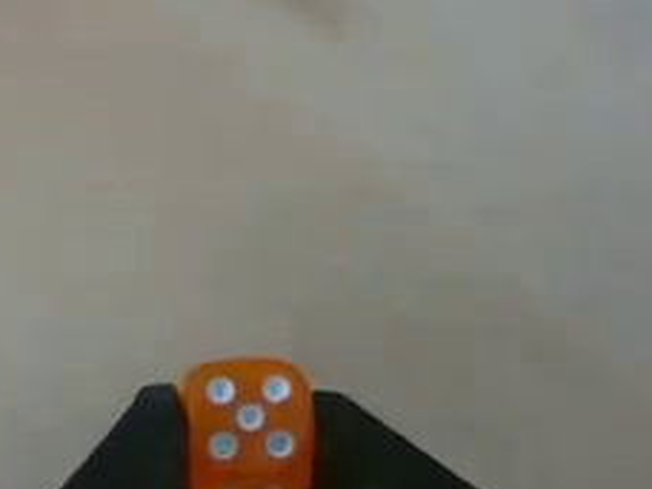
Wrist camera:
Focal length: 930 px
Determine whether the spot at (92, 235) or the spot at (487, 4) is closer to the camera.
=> The spot at (92, 235).
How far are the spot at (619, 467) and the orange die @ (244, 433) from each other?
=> Approximately 0.05 metres.
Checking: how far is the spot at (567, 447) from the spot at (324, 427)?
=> Approximately 0.04 metres.
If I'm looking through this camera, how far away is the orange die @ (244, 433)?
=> Approximately 0.10 metres.
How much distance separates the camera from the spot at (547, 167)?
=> Approximately 0.13 metres.
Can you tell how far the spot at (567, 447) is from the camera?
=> Approximately 0.12 metres.
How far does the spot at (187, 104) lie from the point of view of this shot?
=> Approximately 0.13 metres.
